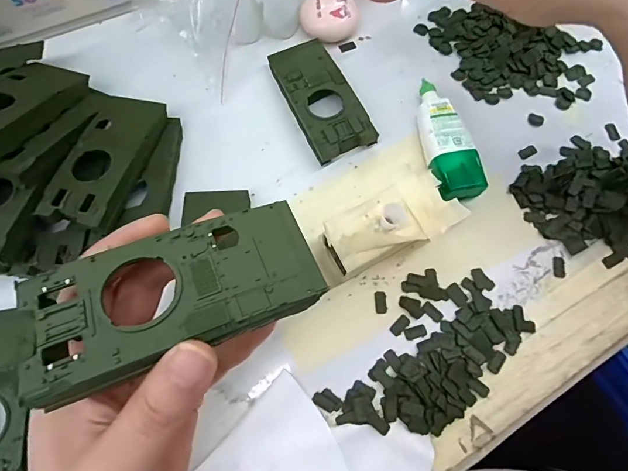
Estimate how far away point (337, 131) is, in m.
0.29
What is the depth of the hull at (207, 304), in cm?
14.5
